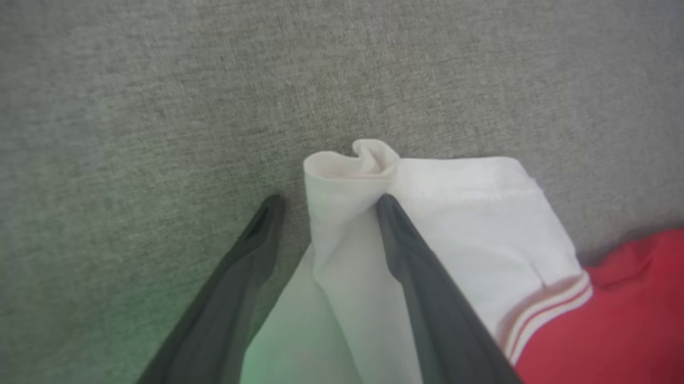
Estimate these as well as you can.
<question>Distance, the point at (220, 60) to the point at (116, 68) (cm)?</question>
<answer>3.1 centimeters</answer>
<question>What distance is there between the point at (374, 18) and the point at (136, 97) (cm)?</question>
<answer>8.3 centimeters</answer>
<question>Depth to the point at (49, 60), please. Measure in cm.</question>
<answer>7.2 centimeters</answer>
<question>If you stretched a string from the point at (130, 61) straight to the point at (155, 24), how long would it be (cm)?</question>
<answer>1.4 centimeters</answer>
